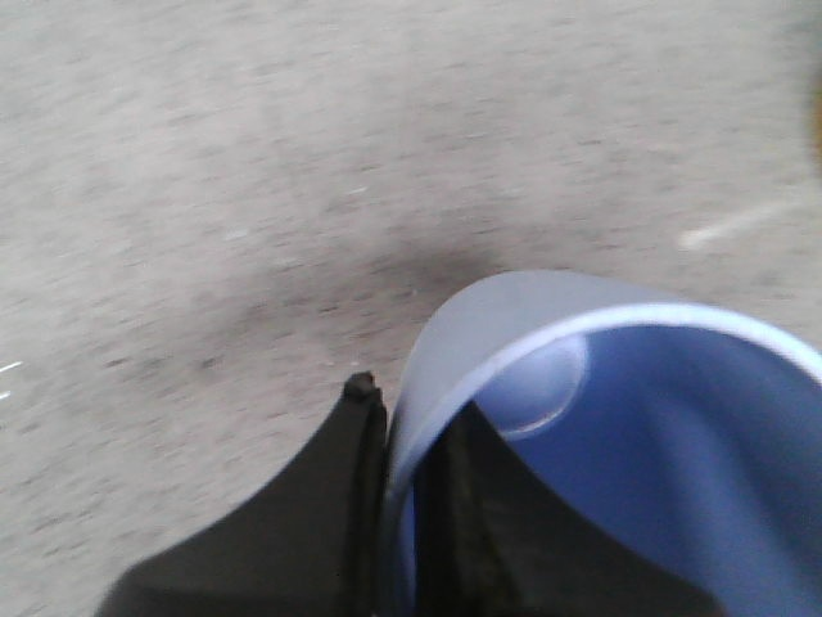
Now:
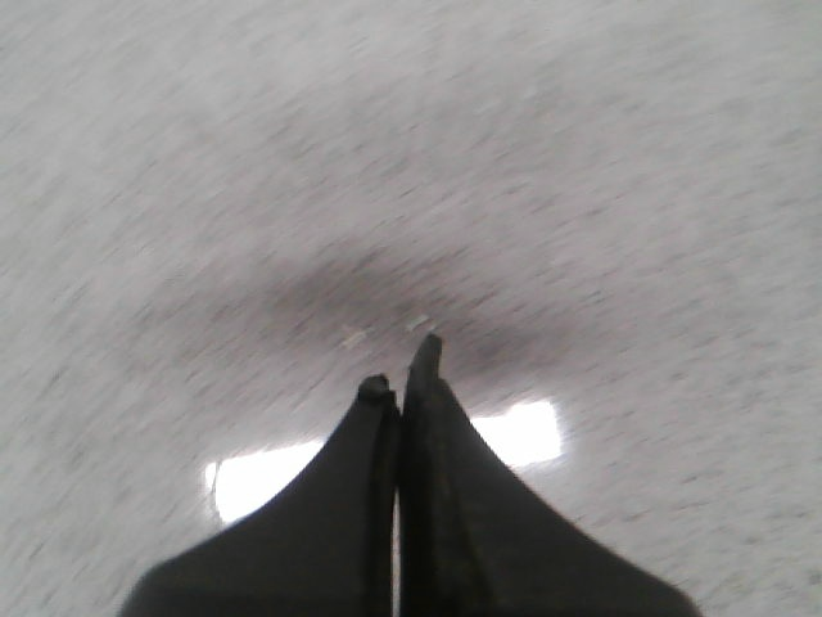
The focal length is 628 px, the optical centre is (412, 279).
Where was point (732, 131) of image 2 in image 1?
[327, 240]
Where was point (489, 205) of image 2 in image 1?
[83, 392]
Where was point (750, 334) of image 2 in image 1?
hidden
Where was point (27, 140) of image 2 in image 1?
out of view
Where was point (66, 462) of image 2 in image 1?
out of view
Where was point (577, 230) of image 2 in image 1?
[186, 392]
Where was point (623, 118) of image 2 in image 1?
[209, 257]
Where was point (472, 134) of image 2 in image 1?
[45, 319]
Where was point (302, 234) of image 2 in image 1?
out of view
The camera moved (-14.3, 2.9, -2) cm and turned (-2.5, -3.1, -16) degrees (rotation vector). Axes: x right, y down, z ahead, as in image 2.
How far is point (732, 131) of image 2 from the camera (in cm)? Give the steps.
Match in image 1: (327, 240)
Lens distortion: small
With the camera's turn undone = (327, 240) rotated by (2.5, 3.1, 16) degrees = (378, 196)
Disparity in x = 378 - 732 = -354 px
Pixels from centre = 378 - 412 = -34 px
Depth = (focal length · move right - pixels from centre · move ahead) / disparity = (628 · (-14.3) - (-34) · (-2)) / (-354) = (-8980.4 - 68) / (-354) = -9048.4 / (-354) = 25.6 cm
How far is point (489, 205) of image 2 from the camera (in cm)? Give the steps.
Match in image 1: (83, 392)
Lens distortion: small
With the camera's turn undone = (83, 392) rotated by (2.5, 3.1, 16) degrees = (112, 274)
Disparity in x = 112 - 489 = -377 px
Pixels from centre = 112 - 412 = -300 px
Depth = (focal length · move right - pixels from centre · move ahead) / disparity = (628 · (-14.3) - (-300) · (-2)) / (-377) = (-8980.4 - 600) / (-377) = -9580.4 / (-377) = 25.4 cm
